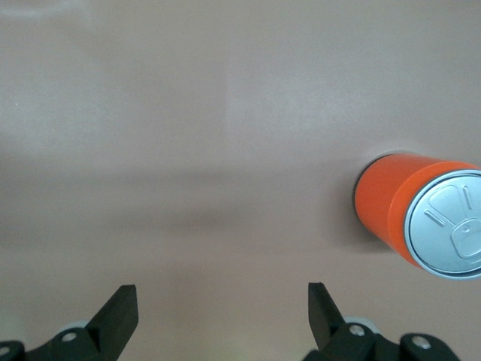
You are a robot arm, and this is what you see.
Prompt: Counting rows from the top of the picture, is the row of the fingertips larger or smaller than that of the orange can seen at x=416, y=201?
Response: Larger

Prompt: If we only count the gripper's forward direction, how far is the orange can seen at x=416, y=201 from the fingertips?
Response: 0.248 m

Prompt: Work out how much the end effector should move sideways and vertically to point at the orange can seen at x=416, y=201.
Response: Right by 0.262 m and up by 0.003 m

